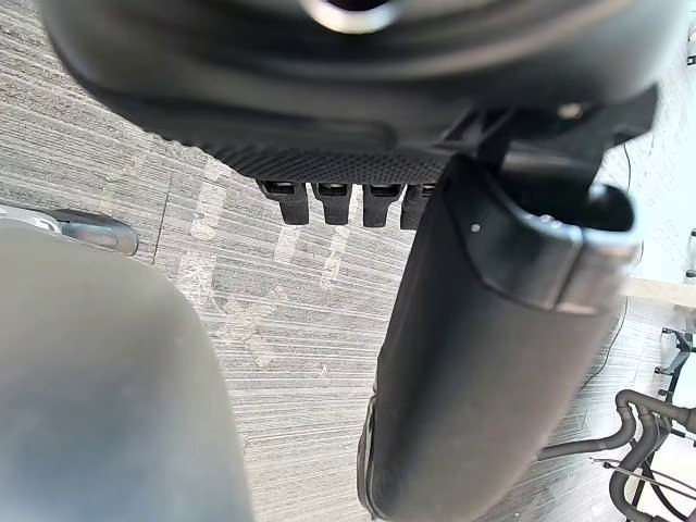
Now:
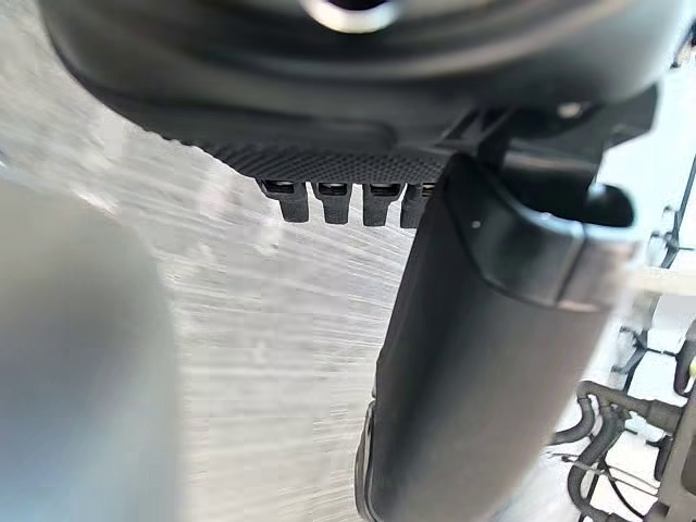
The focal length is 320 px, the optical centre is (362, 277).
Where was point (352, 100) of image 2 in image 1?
on the gripper
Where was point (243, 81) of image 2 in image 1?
on the gripper
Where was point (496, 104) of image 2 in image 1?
on the gripper
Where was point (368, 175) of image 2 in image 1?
on the gripper
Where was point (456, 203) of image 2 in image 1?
on the gripper
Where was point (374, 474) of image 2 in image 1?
on the gripper
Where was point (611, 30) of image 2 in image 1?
on the gripper
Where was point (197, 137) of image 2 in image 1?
on the gripper
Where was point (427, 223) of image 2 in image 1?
on the gripper
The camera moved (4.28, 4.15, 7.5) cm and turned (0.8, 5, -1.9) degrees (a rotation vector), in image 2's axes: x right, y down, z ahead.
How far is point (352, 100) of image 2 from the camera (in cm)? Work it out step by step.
Same point in image 1: it moves with the camera, so can't triangulate
Depth ≈ 4.4 cm
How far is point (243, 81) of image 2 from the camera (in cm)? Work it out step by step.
Same point in image 1: it moves with the camera, so can't triangulate
Depth ≈ 4.1 cm
